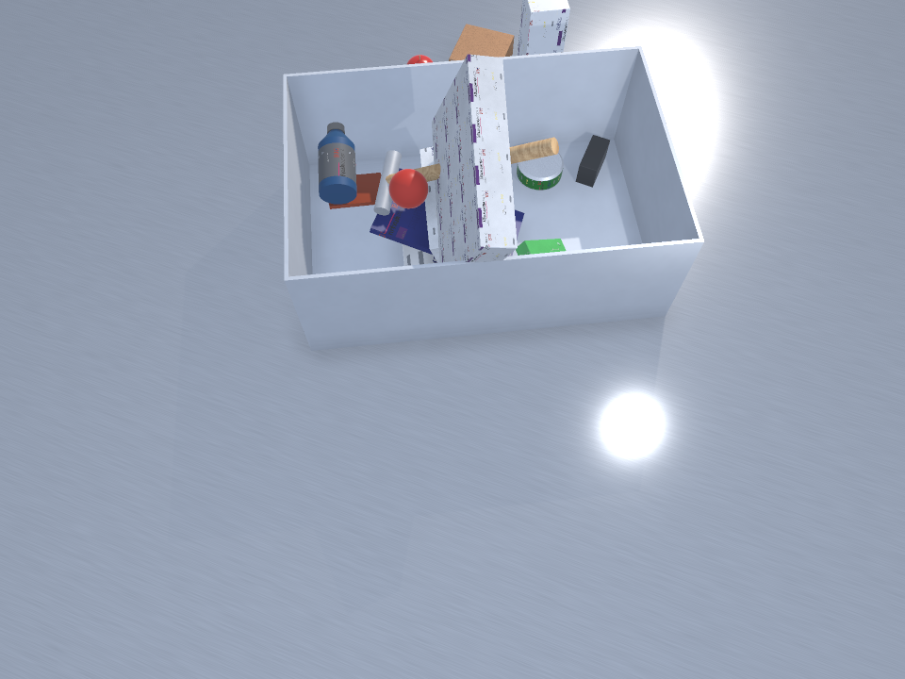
Could you tell me how far apart the box at pixel column 474, row 166 and the can at pixel column 540, row 172 really are? Give it in m.
~0.38 m
How far does pixel column 53, row 334 lie from the point of view of this shot? Give it in m.
~1.24 m
How far is the can at pixel column 540, row 172 from me, looking through this camera? Give it in m.
~1.35 m
How far away from the viewer does the bottle at pixel column 337, row 166 sit? Give it in m.
~1.20 m
Distance from camera: which is greater, the box at pixel column 474, row 166 or pixel column 623, row 109?
pixel column 623, row 109
What is the distance between pixel column 553, row 244 and pixel column 373, row 40, measured point to point? Give it in m.
~0.65 m
distance camera pixel column 553, row 244
Give it in m.
~1.26 m
Pixel column 373, row 40 — depth? Give it in m.
~1.56 m
